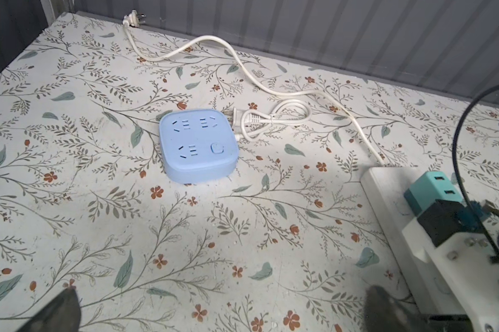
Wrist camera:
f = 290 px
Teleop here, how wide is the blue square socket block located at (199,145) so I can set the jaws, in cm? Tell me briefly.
roughly 9.8 cm
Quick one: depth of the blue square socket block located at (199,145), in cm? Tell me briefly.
Close to 37.1 cm.
